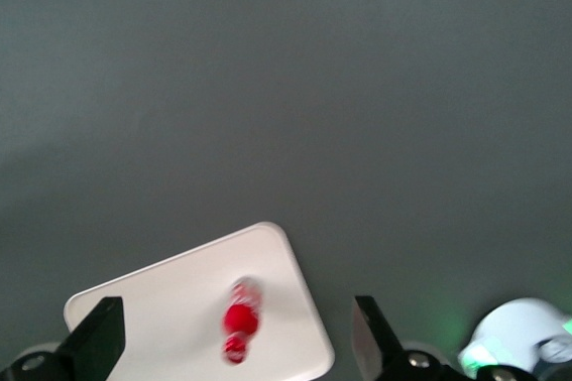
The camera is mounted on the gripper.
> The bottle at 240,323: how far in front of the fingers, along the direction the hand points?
Roughly 339 mm.
